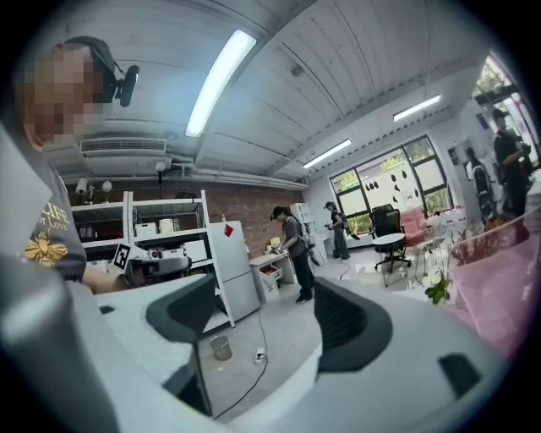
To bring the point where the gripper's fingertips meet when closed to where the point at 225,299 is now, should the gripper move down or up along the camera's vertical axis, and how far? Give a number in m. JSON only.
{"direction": "down", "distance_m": 1.050}

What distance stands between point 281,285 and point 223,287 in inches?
63.14

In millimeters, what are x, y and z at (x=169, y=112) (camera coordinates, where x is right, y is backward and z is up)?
(-1206, -1136, 1347)

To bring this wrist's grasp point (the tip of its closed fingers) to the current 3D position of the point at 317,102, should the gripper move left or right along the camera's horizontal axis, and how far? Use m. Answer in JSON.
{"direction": "right", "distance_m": 0.843}

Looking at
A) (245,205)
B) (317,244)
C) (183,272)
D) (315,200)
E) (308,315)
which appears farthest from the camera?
(315,200)

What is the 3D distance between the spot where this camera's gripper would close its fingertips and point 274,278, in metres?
2.188

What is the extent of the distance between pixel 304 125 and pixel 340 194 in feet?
9.684

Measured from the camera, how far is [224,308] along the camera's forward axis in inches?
62.72

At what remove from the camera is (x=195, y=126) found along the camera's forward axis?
115.7cm

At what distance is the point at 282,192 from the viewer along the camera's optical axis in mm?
4117

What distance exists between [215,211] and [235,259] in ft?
3.846

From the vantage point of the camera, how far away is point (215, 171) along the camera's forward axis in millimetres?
2273

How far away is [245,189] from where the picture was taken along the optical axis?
3197 mm

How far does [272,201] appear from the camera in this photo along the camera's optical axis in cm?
369.6

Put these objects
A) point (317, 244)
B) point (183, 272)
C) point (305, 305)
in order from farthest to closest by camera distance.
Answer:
point (317, 244) → point (305, 305) → point (183, 272)

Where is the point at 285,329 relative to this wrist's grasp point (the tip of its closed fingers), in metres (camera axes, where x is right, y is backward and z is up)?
(0.273, -1.160, -1.315)

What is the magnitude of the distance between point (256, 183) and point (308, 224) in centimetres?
227.7

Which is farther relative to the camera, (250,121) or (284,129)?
(284,129)

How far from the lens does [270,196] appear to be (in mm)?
3682

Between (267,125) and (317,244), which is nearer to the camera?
(267,125)

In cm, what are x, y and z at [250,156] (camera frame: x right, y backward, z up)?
(-28.6, -264.3, 135.8)

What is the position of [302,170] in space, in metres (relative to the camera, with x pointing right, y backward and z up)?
(1.238, -3.882, 1.525)

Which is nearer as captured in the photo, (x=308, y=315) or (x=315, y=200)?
(x=308, y=315)

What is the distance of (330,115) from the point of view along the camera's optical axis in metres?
1.787

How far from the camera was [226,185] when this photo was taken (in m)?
2.880

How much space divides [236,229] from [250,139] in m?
1.646

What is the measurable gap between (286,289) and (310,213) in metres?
2.767
